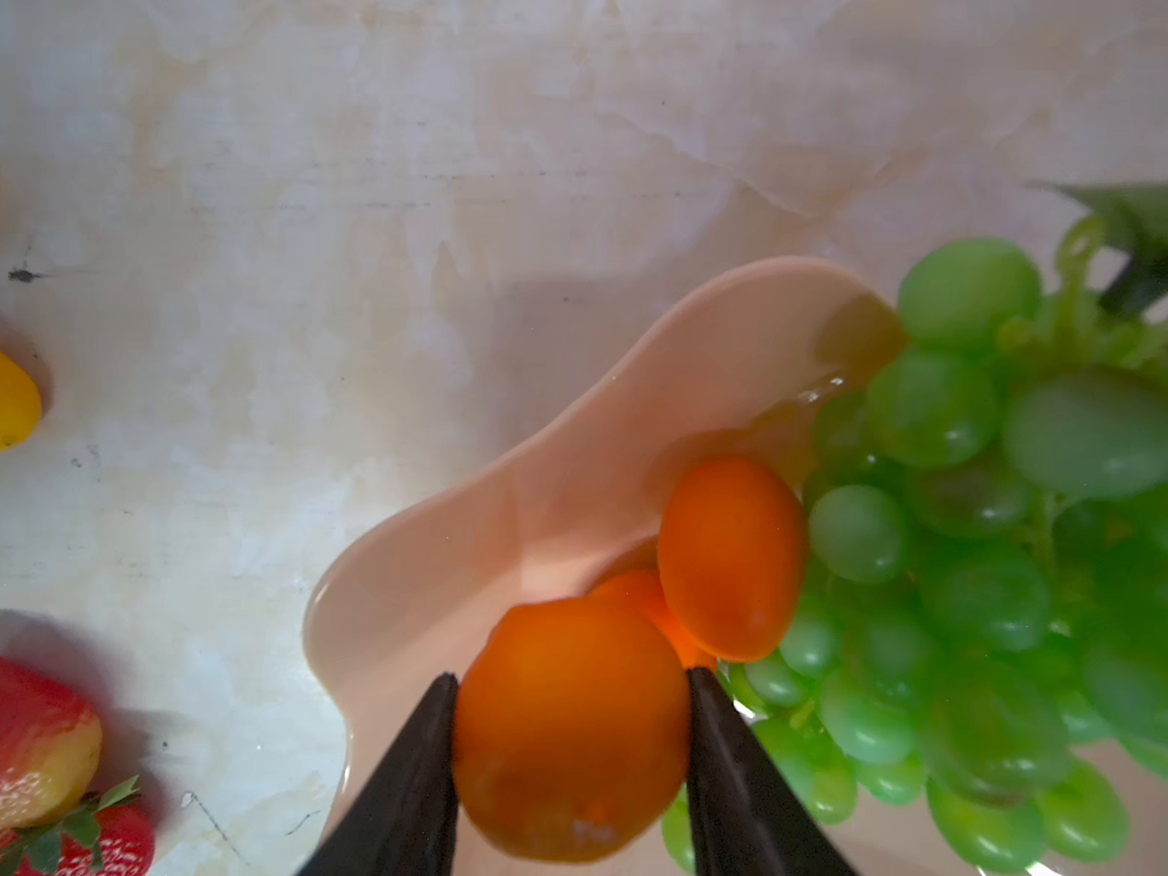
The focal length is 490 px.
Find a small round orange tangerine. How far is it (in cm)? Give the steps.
Location: (571, 728)
Opposite edges: (454, 723), (689, 736)
Size in pixels = √((689 − 454)² + (736 − 723)²) = 235 px
Actual size ≈ 3.9 cm
Depth = focal length × actual size ÷ size in pixels = 490 × 3.9 ÷ 235 = 8.1 cm
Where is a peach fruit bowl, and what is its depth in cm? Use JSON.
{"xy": [414, 625], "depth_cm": 12.2}
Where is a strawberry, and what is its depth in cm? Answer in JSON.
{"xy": [10, 725], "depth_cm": 15.7}
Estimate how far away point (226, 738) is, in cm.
17.9
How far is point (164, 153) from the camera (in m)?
0.16
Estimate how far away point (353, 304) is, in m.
0.16
